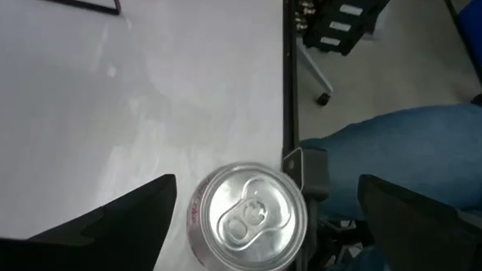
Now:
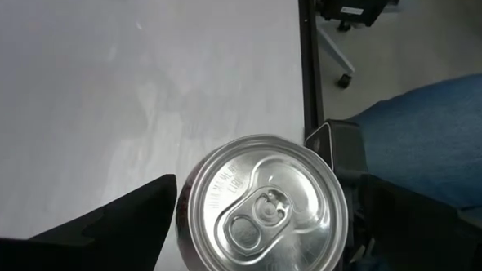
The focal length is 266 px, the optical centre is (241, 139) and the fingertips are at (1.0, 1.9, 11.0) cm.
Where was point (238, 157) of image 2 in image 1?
[234, 176]
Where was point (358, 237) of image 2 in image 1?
[328, 246]
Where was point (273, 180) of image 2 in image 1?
[257, 194]
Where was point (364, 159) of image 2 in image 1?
[328, 178]
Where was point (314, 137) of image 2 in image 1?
[289, 158]
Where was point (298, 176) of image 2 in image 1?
[275, 192]
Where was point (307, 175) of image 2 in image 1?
[281, 192]
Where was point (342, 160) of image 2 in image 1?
[310, 178]
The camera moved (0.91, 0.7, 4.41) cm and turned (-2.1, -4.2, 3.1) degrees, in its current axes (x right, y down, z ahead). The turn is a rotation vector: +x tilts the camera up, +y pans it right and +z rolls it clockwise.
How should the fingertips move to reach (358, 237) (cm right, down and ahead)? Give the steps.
Match in image 1: (328, 246)
Lens distortion: small
Corrected for the turn = (328, 246) rotated by (2.1, 4.2, -3.1) degrees = (354, 232)
Shift in y = 232 − 237 = -5 px, too small to triangulate
Depth by eye ≈ 19.0 cm
Right of the camera ≈ 8.5 cm
Down from the camera ≈ 7.1 cm
Offset = (right, down, depth) − fingertips = (8.5, 7.1, 19.0) − (1.0, 1.9, 11.0) = (7.5, 5.2, 8.0) cm
Is that point where the fingertips would close? no
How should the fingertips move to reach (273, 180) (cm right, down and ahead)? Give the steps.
Match in image 1: (257, 194)
Lens distortion: small
Corrected for the turn = (257, 194) rotated by (2.1, 4.2, -3.1) degrees = (279, 183)
Shift in x = 279 − 273 = 6 px, too small to triangulate
Depth by eye ≈ 8.8 cm
Right of the camera = (x − centre x) × depth ÷ focal length = (273 − 241) × 8.8 ÷ 266 = 1.1 cm
Down from the camera = (y − centre y) × depth ÷ focal length = (180 − 139) × 8.8 ÷ 266 = 1.4 cm
Offset = (right, down, depth) − fingertips = (1.1, 1.4, 8.8) − (1.0, 1.9, 11.0) = (0.1, -0.5, -2.2) cm
Is that point where the fingertips would close? maybe
